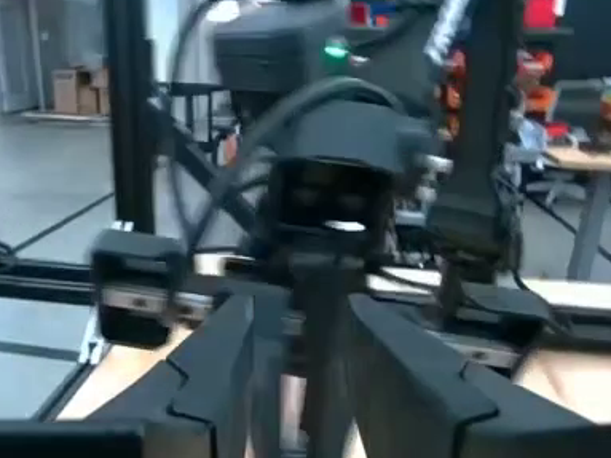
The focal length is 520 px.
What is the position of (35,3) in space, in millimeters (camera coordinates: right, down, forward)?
(-2533, -2120, 4517)

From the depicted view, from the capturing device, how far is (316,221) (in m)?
0.211

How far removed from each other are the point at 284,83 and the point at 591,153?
231.7cm

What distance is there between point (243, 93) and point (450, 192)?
1.076ft

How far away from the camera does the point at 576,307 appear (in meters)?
0.612

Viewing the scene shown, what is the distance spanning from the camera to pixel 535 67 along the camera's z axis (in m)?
1.964

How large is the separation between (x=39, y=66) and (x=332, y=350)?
544.6 cm

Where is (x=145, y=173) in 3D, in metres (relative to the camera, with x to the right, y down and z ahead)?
(-0.167, -0.058, 0.521)

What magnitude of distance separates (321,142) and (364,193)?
27 mm

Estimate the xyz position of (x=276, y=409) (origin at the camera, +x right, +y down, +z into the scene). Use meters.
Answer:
(-0.010, 0.061, 0.172)

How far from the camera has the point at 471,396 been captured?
0.066 meters

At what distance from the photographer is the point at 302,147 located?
19.1cm

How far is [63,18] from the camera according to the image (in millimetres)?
4634

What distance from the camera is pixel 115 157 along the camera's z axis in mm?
510

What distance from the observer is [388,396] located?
80mm

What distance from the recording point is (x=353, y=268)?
0.209 meters

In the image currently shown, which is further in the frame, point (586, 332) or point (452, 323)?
point (586, 332)

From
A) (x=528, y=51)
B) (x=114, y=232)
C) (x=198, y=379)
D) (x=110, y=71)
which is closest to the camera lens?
(x=198, y=379)

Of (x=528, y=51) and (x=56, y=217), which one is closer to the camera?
(x=528, y=51)

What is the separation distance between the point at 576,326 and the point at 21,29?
536.7 cm

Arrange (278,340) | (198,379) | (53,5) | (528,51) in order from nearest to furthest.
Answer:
(198,379) → (278,340) → (528,51) → (53,5)

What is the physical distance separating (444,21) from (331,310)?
0.227 m
